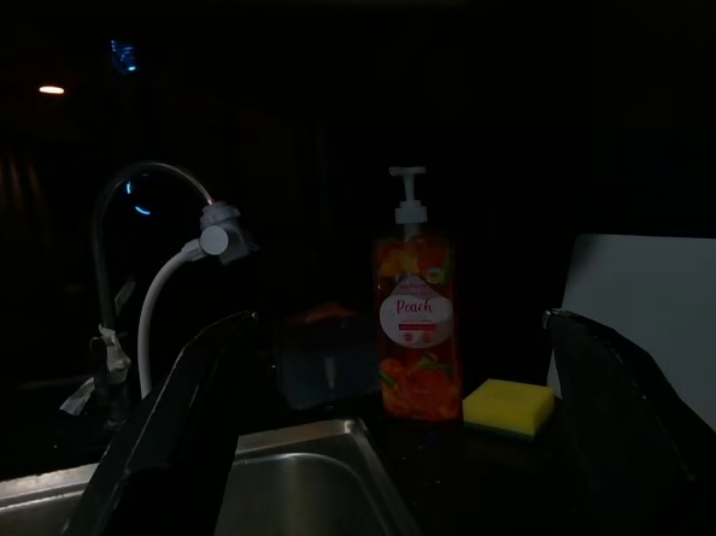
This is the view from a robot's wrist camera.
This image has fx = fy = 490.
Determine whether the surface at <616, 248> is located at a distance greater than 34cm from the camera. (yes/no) yes
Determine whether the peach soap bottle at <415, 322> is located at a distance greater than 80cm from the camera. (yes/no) no
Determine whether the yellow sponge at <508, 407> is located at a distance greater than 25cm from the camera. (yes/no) yes
